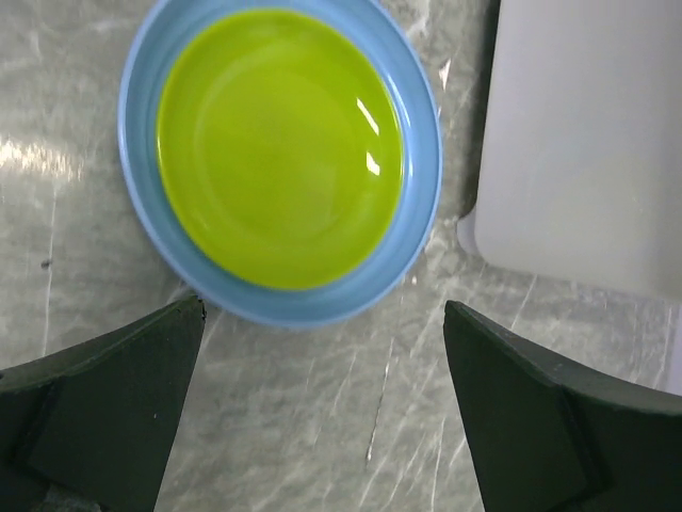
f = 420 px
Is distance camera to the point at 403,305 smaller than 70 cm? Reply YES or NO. YES
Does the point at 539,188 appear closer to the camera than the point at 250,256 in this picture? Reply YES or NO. NO
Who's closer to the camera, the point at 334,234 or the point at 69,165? The point at 69,165
